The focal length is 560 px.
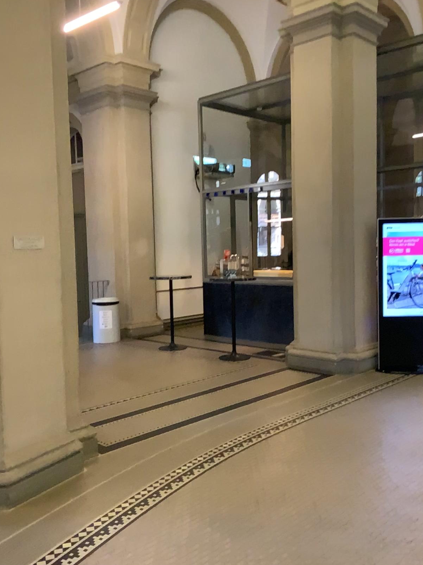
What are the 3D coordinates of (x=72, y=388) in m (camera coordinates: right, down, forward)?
(-0.98, 0.74, 3.98)

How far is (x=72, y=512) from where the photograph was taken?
326 cm

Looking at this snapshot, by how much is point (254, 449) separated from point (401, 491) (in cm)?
115

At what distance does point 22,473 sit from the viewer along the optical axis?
3.47m

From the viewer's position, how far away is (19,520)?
10.5 feet

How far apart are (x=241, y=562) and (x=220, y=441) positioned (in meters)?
1.69

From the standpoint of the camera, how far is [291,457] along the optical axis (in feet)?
13.2

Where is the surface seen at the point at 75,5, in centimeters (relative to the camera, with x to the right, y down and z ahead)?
(-99, -201, 407)

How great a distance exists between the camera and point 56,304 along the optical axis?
12.3 ft

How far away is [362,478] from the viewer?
361 cm

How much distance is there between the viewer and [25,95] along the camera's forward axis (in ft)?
11.7

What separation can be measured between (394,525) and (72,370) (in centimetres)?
226

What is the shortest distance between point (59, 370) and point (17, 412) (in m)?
0.39

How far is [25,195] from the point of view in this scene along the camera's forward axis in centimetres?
358

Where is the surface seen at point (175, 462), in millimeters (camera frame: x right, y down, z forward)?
(-255, 1268, 3980)

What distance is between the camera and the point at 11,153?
3.50 m
